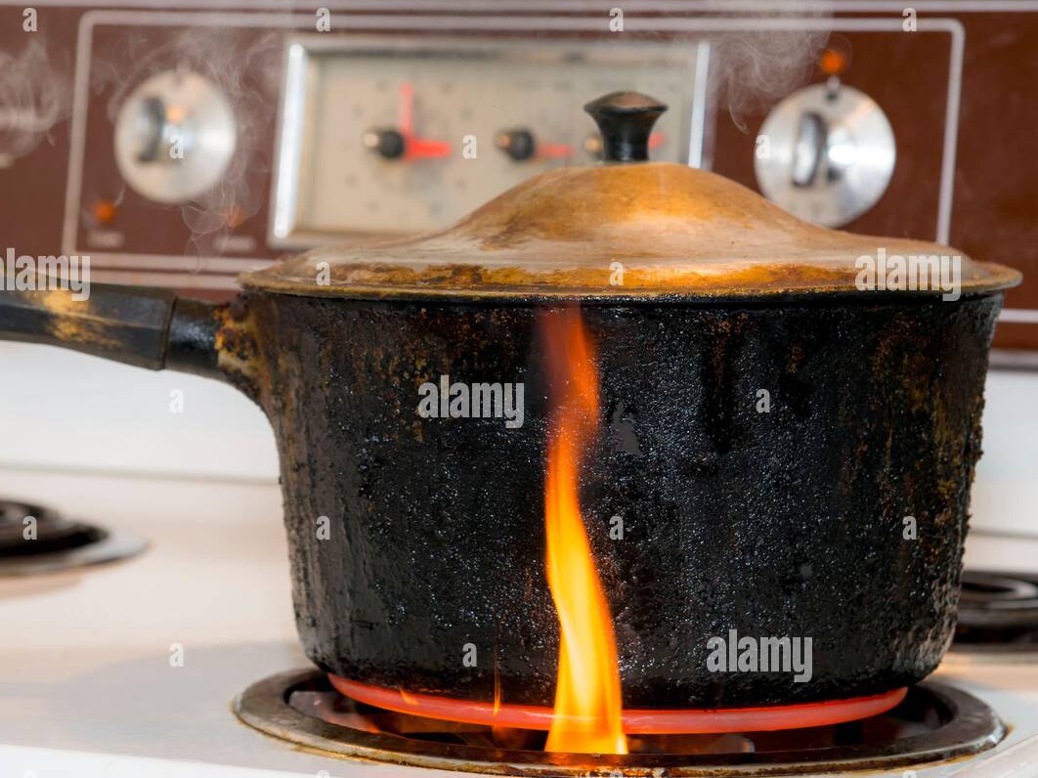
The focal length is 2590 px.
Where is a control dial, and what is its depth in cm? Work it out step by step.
Location: (826, 153)
Opposite edges: (780, 205), (872, 99)
Apparent size = √((872 - 780)² + (205 - 99)²) = 140 px
Actual size ≈ 5.0 cm
Depth = focal length · actual size / apparent size = 2590 · 5.0 / 140 = 92.5 cm
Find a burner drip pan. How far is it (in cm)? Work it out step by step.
Location: (653, 754)
Opposite edges: (234, 709), (996, 741)
Apparent size = √((996 - 234)² + (741 - 709)²) = 763 px
Actual size ≈ 19.9 cm
Depth = focal length · actual size / apparent size = 2590 · 19.9 / 763 = 67.6 cm
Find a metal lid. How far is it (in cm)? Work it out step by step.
Location: (628, 243)
Opposite edges: (247, 276), (1010, 269)
Apparent size = √((1010 - 247)² + (276 - 269)²) = 763 px
Actual size ≈ 19.2 cm
Depth = focal length · actual size / apparent size = 2590 · 19.2 / 763 = 65.2 cm
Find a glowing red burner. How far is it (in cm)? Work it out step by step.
Location: (630, 715)
Opposite edges: (330, 680), (894, 706)
Apparent size = √((894 - 330)² + (706 - 680)²) = 565 px
Actual size ≈ 14.6 cm
Depth = focal length · actual size / apparent size = 2590 · 14.6 / 565 = 66.9 cm
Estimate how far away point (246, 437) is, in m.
1.092
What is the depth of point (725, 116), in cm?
94.1
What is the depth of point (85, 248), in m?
1.025
